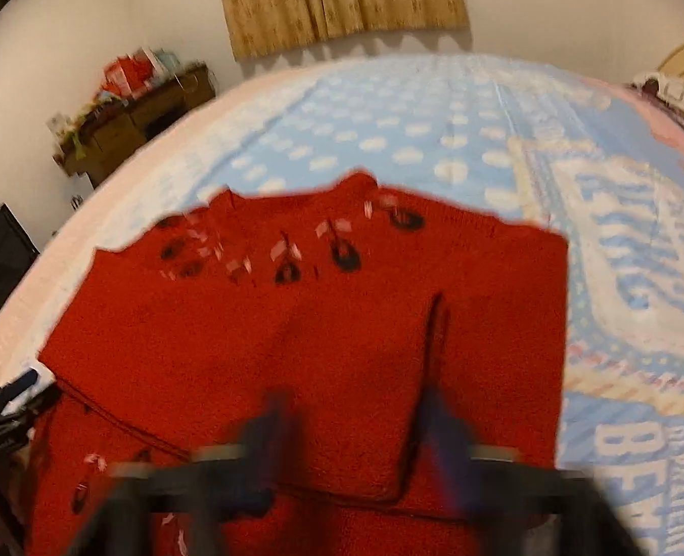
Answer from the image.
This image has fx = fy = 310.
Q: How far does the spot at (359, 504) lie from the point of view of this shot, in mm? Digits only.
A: 94
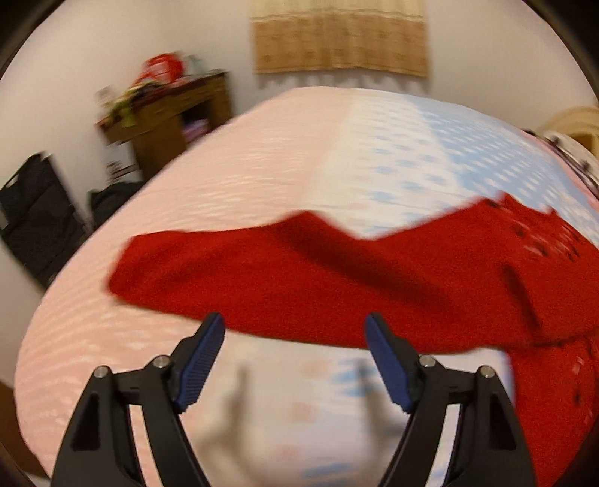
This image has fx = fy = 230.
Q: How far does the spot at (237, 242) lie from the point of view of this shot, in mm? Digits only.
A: 213
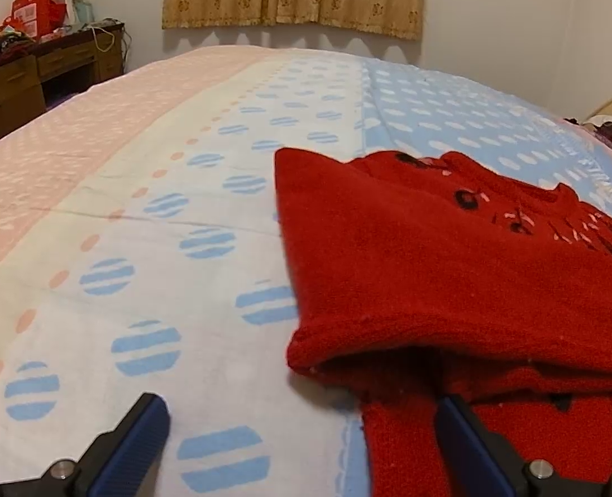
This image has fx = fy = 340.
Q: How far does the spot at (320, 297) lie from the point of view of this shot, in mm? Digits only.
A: 129
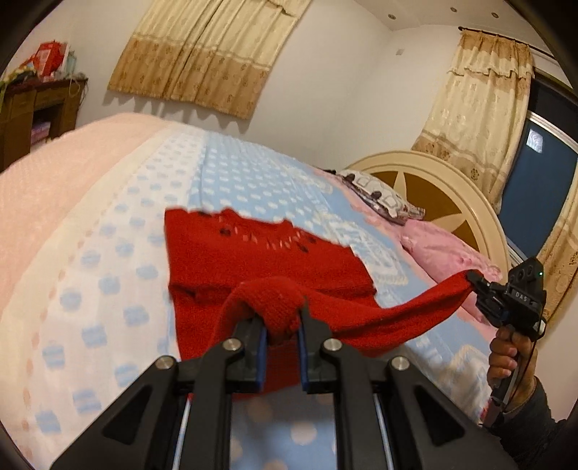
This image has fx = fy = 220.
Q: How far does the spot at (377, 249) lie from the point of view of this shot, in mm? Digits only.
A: 672
